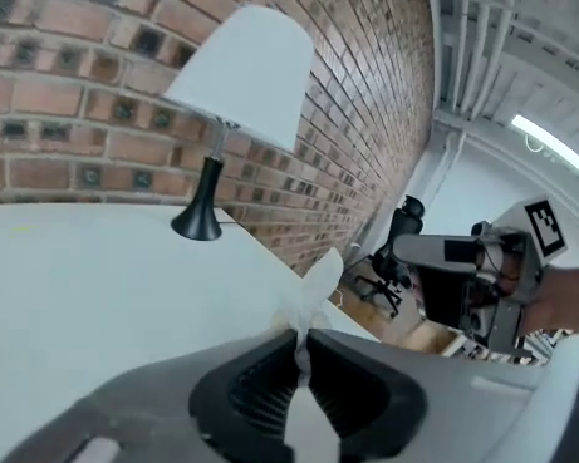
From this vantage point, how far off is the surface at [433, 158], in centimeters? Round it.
241 centimeters
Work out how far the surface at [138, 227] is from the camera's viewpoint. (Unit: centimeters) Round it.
27 centimeters
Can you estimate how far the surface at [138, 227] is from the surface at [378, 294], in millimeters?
2436 millimeters
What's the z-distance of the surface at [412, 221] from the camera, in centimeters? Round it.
161 centimeters
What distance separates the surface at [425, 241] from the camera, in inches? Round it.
6 inches
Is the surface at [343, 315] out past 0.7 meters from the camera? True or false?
false
